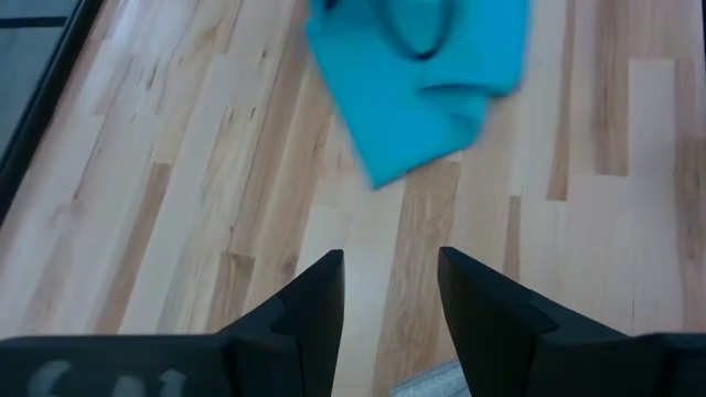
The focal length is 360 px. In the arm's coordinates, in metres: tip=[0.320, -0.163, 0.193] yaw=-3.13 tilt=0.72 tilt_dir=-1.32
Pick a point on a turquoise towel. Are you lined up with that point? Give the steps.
Turquoise towel: at (410, 100)
Spot straight below the gripper: (419, 306)
Offset right in the picture ≈ 0.003 m
Offset up in the picture ≈ 0.194 m
Picture right, in the arm's axes = (cos(yaw), sin(yaw)) = (cos(-3.13), sin(-3.13)) = (-1.000, -0.012)
Picture up, in the arm's axes = (-sin(yaw), cos(yaw)) = (0.012, -1.000)
Move = offset right × picture right + offset up × picture up = 0.003 × (-1.000, -0.012) + 0.194 × (0.012, -1.000) = (-0.001, -0.194) m
New position = tip + move = (0.320, -0.163) + (-0.001, -0.194) = (0.319, -0.357) m
Length of the move = √((-0.001)² + (-0.194)²) = 0.194 m
Lined up (within 0.02 m)? 0.194 ≥ 0.02, so no
